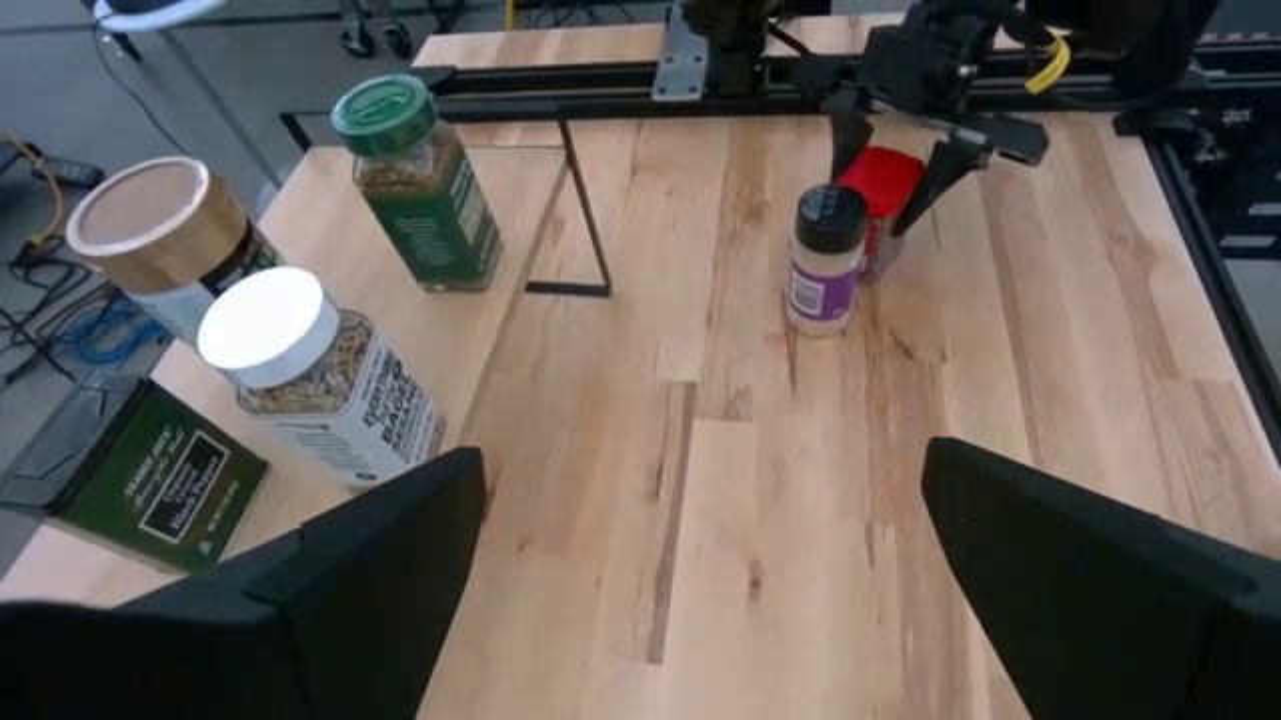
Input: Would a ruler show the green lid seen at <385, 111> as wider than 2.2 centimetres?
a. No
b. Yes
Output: b
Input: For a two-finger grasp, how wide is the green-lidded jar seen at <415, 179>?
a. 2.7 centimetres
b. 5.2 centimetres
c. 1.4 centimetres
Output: b
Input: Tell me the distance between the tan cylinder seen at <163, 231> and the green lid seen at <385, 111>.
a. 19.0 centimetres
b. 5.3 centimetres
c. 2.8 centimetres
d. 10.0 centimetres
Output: d
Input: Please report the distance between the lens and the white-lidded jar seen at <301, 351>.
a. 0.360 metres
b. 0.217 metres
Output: b
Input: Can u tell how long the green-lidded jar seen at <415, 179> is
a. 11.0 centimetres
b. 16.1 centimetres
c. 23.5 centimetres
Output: a
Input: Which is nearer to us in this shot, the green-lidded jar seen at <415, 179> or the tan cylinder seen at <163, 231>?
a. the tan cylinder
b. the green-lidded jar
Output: a
